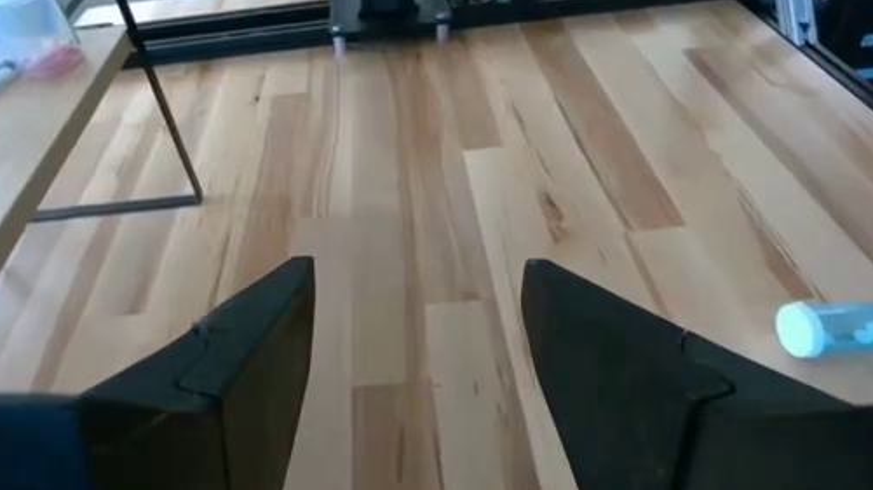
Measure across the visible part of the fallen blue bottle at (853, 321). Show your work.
Actual span ≈ 2.5 cm
Opposite edges: (853, 303), (854, 351)
Span in the image = √((854 − 853)² + (351 − 303)²) = 48 px
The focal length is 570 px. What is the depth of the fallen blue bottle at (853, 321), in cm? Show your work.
Depth = focal length × actual span / span in the image = 570 × 2.5 / 48 = 29.7 cm
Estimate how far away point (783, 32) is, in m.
0.512
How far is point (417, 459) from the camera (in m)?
0.273
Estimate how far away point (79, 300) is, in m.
0.373
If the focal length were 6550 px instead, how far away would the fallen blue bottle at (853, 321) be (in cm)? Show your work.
Depth = focal length × actual span / span in the image = 6550 × 2.5 / 48 = 341.1 cm
